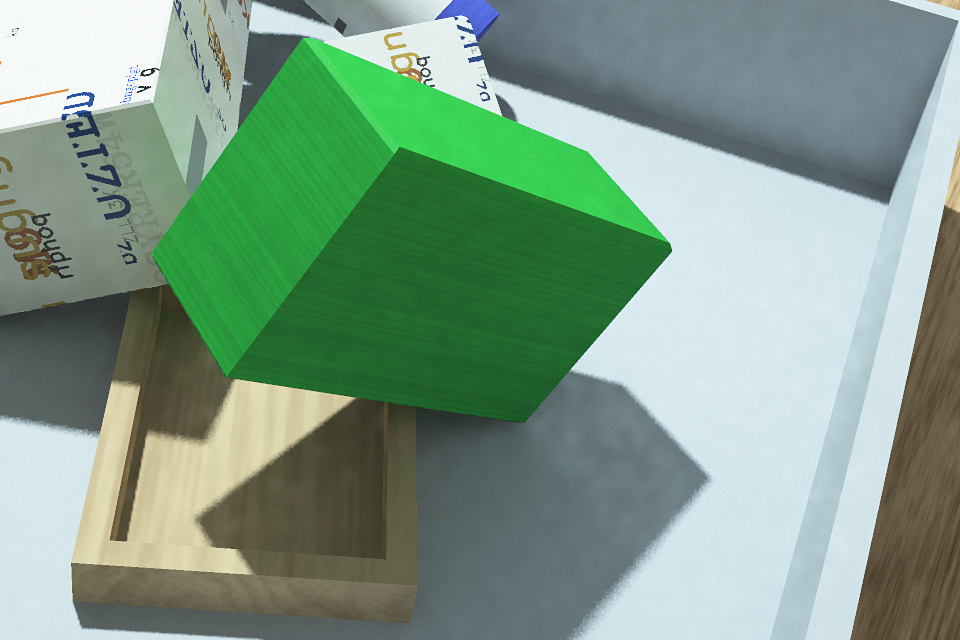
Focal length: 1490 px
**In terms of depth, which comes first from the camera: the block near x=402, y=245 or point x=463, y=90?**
block near x=402, y=245

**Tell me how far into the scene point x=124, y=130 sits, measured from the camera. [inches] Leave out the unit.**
15.4

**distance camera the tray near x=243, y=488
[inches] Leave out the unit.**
15.7

